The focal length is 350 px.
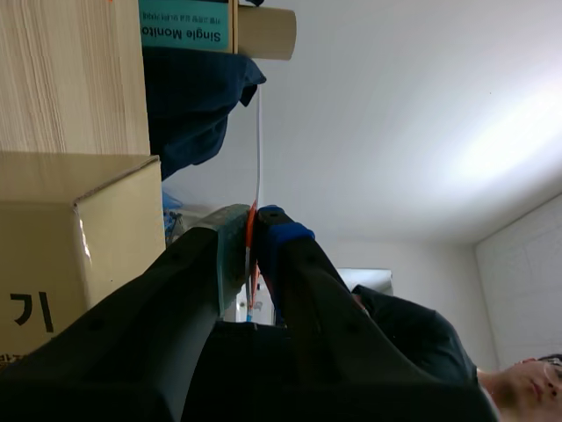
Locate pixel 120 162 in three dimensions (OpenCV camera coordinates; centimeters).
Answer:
(-9.7, -2.7, 20.0)

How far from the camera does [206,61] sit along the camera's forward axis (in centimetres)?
50.2

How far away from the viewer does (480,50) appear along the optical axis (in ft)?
3.511

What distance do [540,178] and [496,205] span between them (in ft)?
1.114

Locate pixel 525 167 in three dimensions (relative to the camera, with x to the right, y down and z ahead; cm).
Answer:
(116.5, -20.1, 165.5)

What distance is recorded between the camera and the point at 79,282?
14.2 centimetres

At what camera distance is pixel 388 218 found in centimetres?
229.6

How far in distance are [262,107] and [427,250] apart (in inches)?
77.30

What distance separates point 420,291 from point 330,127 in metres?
1.751

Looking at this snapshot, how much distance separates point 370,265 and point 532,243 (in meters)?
1.086

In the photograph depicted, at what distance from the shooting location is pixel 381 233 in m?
2.543

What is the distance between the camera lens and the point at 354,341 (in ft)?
0.204

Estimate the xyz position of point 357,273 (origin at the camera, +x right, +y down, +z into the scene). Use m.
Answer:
(0.559, 0.510, 2.700)

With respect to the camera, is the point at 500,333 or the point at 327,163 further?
the point at 500,333

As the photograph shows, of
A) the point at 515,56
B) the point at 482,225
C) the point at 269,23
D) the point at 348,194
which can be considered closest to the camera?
the point at 269,23

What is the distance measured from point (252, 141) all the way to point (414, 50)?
30.14 inches

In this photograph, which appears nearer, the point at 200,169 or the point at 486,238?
the point at 200,169

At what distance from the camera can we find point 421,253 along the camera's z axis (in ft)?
8.898

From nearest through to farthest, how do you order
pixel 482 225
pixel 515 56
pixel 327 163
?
pixel 515 56 → pixel 327 163 → pixel 482 225

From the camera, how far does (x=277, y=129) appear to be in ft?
4.848

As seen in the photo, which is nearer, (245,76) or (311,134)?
(245,76)

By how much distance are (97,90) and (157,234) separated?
21.3 cm

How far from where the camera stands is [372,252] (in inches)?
107.53
